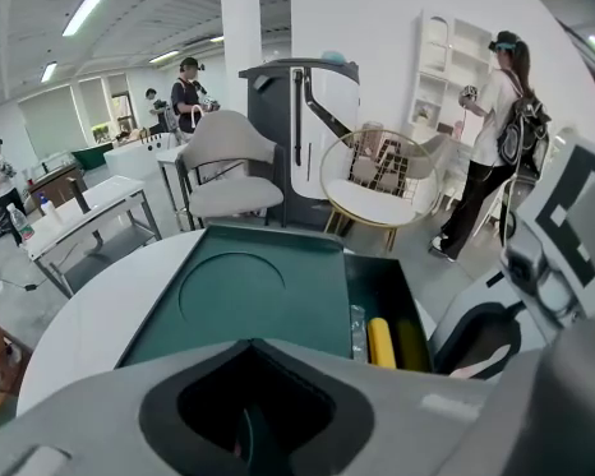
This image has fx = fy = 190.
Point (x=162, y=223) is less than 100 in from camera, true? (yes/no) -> Yes.
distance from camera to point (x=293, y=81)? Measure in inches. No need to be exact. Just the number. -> 36
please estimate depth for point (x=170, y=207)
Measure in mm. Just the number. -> 1948
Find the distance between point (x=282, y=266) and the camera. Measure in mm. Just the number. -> 157
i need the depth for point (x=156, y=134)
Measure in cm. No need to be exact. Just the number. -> 287
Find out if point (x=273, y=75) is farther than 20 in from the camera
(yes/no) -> Yes.
